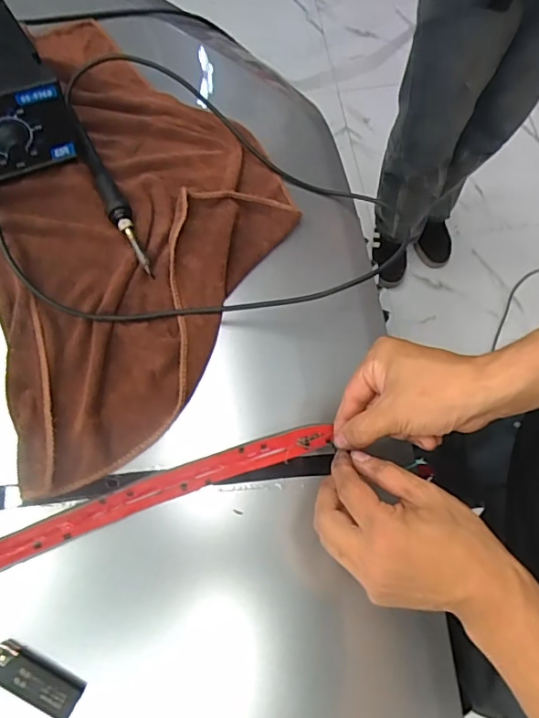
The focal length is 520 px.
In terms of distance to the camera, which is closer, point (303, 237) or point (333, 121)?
point (303, 237)

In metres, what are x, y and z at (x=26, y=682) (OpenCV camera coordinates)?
(-0.164, 0.219, 0.351)

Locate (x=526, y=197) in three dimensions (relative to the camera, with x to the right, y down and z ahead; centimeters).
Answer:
(83.3, -52.2, 168.4)

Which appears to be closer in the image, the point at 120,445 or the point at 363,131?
the point at 120,445

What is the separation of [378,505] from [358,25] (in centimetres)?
212.7

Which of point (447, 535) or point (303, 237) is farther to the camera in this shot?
point (303, 237)

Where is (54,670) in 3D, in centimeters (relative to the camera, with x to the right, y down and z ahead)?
(-15.0, 21.8, 36.3)

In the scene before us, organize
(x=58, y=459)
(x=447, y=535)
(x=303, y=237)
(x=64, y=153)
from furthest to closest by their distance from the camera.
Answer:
(x=303, y=237), (x=64, y=153), (x=58, y=459), (x=447, y=535)

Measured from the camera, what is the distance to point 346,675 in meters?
1.50

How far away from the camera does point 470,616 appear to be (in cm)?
35.5

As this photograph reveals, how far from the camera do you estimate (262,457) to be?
17.09 inches

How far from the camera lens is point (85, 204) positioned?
0.50m

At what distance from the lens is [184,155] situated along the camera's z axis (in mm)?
545

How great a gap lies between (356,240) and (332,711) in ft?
4.69

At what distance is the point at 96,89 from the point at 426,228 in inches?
45.10

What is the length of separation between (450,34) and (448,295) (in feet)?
2.64

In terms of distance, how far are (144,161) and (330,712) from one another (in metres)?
1.55

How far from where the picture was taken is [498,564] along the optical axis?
35.0 cm

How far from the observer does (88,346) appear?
1.468 ft

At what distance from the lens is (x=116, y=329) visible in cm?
46.1

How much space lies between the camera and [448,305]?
1.55 meters

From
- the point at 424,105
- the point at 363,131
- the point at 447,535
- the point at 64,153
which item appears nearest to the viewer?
the point at 447,535

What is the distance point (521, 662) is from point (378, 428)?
0.17 m
